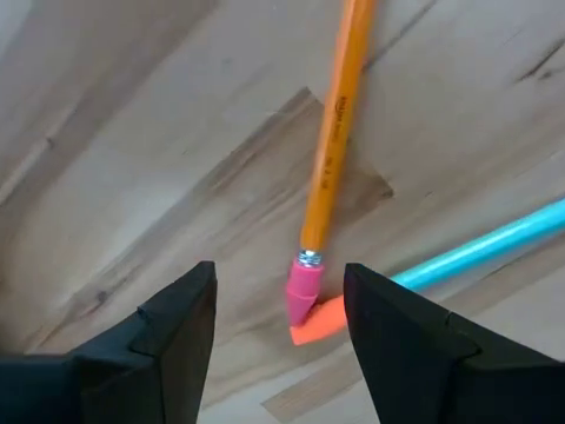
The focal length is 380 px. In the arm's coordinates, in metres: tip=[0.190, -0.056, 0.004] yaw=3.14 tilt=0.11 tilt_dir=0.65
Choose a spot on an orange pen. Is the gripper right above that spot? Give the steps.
Orange pen: pixel (303, 286)
Where the gripper would land: (287, 236)
Error right in the picture ≈ 0.006 m
Error up in the picture ≈ -0.016 m
Picture right, in the arm's axes = (cos(yaw), sin(yaw)) = (cos(3.14), sin(3.14)) = (-1.000, 0.002)
Picture up, in the arm's axes = (-sin(yaw), cos(yaw)) = (-0.002, -1.000)
Move = error right × picture right + error up × picture up = 0.006 × (-1.000, 0.002) + (-0.016) × (-0.002, -1.000) = (-0.006, 0.016) m
Goal = tip + move = (0.190, -0.056) + (-0.006, 0.016) = (0.184, -0.040) m
Distance to move = √((-0.006)² + 0.016²) = 0.017 m
Lined up (within 0.02 m)? 0.017 < 0.02, so yes
